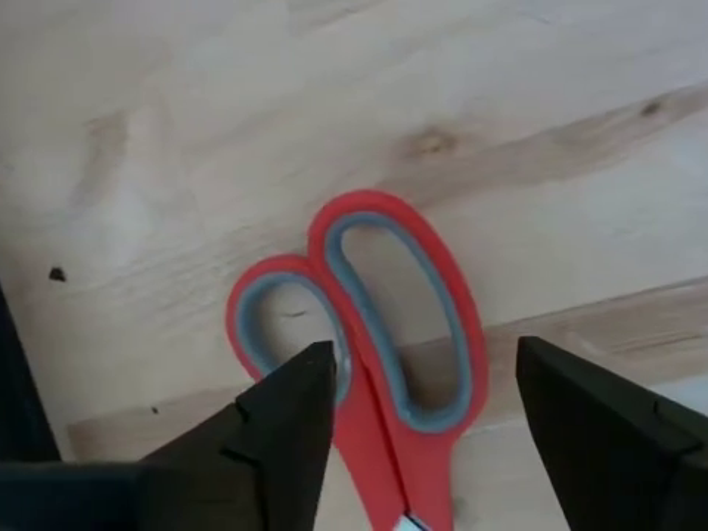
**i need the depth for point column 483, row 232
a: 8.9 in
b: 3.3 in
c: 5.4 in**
c

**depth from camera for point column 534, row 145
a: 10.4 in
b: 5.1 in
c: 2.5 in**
b

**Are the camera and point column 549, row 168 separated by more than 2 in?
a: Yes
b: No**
a

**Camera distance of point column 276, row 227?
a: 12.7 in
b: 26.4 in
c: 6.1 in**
c

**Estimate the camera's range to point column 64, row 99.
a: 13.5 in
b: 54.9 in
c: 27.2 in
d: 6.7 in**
d

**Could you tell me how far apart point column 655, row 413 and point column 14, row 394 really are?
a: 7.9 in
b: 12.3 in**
a

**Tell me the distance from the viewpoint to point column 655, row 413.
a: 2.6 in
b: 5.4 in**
a

